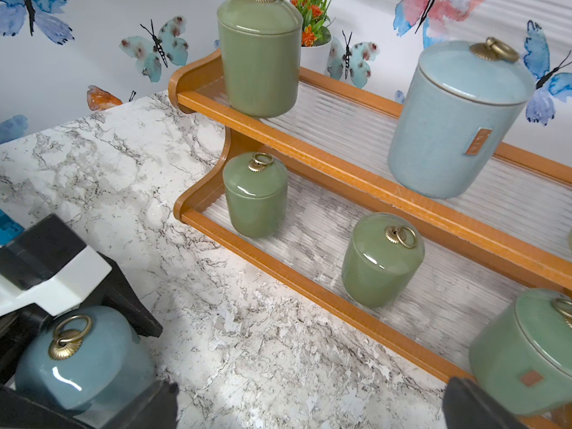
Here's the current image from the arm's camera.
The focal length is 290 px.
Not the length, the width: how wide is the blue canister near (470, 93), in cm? About 7 cm.
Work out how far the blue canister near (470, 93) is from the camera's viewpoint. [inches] About 7 in.
